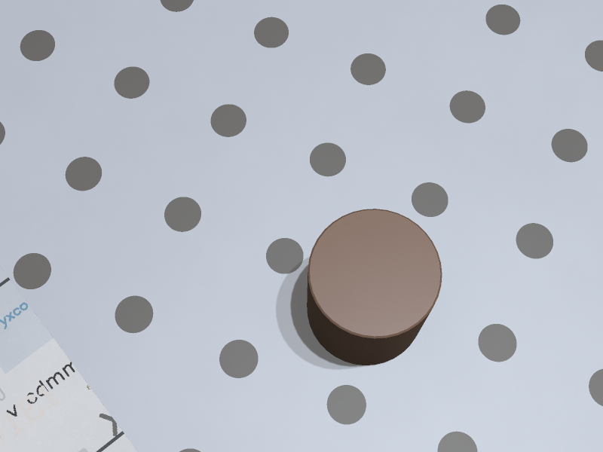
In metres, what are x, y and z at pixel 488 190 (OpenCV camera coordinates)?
(0.080, -0.015, 0.412)

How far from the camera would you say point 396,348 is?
364 mm

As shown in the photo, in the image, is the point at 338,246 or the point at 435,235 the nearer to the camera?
the point at 338,246

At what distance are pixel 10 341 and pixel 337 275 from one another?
0.143 meters

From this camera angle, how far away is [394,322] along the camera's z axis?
1.103ft

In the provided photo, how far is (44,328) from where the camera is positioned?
0.393m

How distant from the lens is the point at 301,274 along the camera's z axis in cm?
40.0

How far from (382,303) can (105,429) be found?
12.6cm

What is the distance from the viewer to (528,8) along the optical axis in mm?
439

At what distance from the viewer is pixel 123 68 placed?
1.410 ft

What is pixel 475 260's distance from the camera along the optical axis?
1.320 ft

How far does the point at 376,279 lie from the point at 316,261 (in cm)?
2.2

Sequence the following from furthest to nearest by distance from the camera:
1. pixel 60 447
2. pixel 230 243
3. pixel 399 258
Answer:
pixel 230 243 → pixel 60 447 → pixel 399 258

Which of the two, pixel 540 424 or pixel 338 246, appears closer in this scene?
pixel 338 246

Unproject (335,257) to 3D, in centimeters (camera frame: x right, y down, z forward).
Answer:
(1.2, 1.1, 34.3)

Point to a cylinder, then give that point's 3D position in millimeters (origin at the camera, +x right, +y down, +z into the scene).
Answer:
(371, 285), at (25, 21, 340)

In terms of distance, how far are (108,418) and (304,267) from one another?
0.327 ft

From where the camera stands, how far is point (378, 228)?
0.347 m
